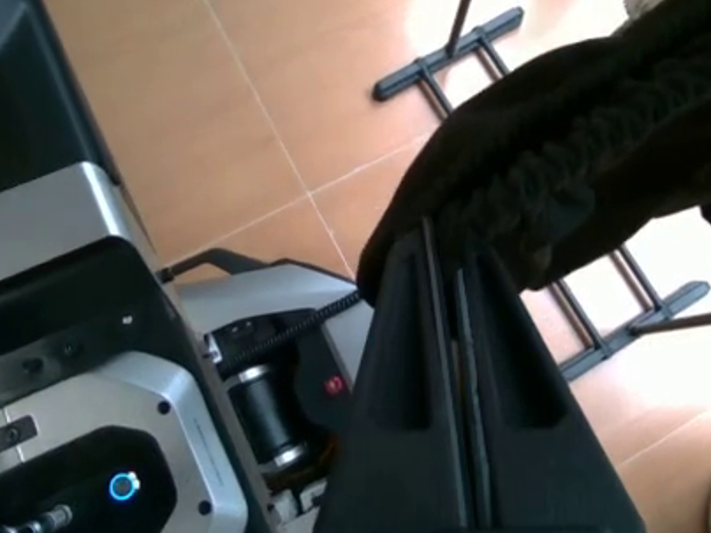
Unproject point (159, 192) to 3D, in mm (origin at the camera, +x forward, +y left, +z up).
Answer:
(1251, 415, 157)

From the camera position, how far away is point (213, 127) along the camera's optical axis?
1.27 m

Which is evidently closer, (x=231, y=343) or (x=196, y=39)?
(x=231, y=343)

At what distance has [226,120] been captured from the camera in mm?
1273

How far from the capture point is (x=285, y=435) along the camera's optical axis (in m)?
0.96

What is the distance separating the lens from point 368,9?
130.4 centimetres

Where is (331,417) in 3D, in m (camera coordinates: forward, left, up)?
(0.919, 0.036, -0.244)

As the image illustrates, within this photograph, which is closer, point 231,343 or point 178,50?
point 231,343

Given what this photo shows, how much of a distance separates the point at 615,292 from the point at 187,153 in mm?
967

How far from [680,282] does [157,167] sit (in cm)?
115.3

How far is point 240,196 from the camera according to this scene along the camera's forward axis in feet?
4.08

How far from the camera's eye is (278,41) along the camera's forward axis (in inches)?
51.14

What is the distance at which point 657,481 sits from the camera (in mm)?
1119

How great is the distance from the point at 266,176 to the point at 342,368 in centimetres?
50.7

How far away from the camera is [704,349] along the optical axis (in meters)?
1.16

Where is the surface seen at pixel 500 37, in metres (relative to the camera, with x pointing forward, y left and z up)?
(1.276, -0.331, 0.518)

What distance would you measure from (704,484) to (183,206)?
123.8 centimetres

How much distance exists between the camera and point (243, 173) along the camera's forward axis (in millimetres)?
1252

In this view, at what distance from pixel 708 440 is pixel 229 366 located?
98.2 centimetres

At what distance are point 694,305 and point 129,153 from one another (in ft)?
4.13
